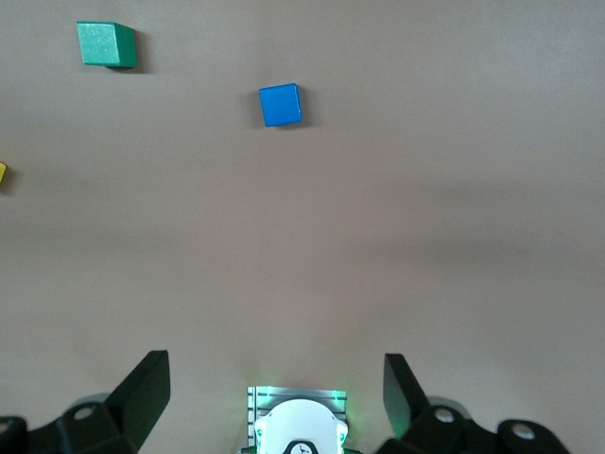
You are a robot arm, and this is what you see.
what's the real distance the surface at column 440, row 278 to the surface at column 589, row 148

294 mm

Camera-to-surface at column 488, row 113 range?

528 mm

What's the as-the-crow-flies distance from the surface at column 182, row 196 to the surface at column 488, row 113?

478 mm

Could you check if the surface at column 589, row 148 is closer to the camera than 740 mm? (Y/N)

Y

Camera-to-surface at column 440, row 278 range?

623 mm

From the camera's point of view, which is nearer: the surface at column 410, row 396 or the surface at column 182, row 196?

the surface at column 410, row 396

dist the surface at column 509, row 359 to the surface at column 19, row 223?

900 mm

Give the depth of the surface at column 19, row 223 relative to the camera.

602 mm

